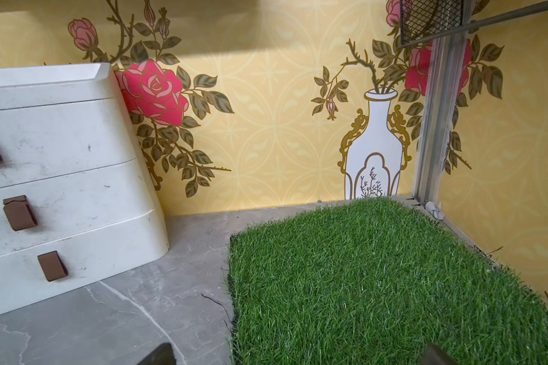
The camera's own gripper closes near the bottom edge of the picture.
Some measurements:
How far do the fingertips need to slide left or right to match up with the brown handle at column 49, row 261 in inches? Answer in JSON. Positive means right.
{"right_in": -13.4}

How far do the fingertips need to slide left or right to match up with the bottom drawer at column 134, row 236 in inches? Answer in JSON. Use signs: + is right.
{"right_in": -10.1}

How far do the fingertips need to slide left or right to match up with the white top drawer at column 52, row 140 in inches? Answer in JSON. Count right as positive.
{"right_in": -11.9}

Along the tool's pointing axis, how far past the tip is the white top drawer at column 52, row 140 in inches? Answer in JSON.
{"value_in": 9.9}

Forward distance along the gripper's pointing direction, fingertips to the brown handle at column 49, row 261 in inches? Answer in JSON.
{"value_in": 8.5}

